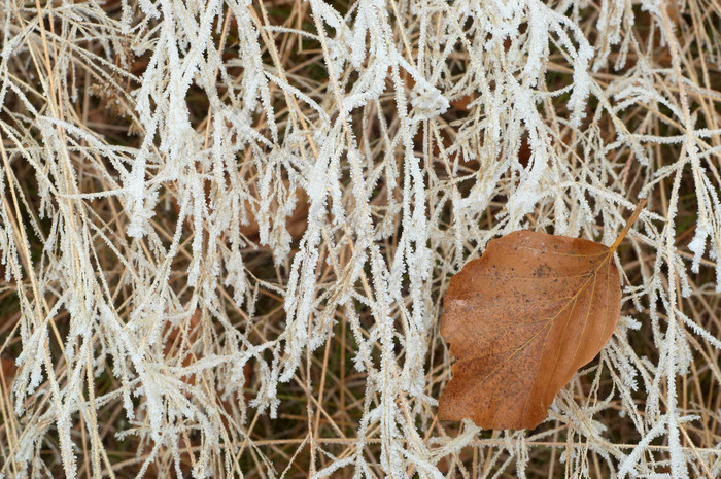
The length of the leaf stem is what? In cm, please.
Answer:
1.9
Actual length of the dead leaf fragment at (526, 323), please. In cm, please.
Answer:
8.7
Estimate the distance from the camera to the dead leaf fragment at (526, 323). In cm, please.
Answer:
29.5
need width of the dead leaf fragment at (526, 323)
In cm, please.
Answer:
4.7
